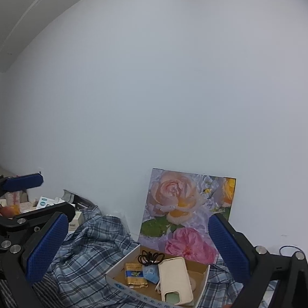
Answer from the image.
Input: What is the depth value of the cream phone case @ <175, 278>? Report lengths in centimeters.
Output: 33.1
Input: What is the depth value of the point at <84, 265>? Report lengths in centimeters.
Output: 37.6
Input: What is the depth value of the open cardboard box @ <121, 264>? Report lengths in centimeters.
Output: 38.4
Input: What is the depth value of the point at <184, 67>? Report lengths in centimeters.
Output: 56.5
Input: What is the depth value of the point at <212, 297>? Report lengths in centimeters.
Output: 28.9
Input: What is the depth value of the flower painting @ <188, 217>? Report lengths in centimeters.
Output: 50.0
Input: Is the point at <200, 236> nearer to the camera than the rumpled blue plaid cloth @ <88, 277>, or the other way round?
Output: rumpled blue plaid cloth @ <88, 277>
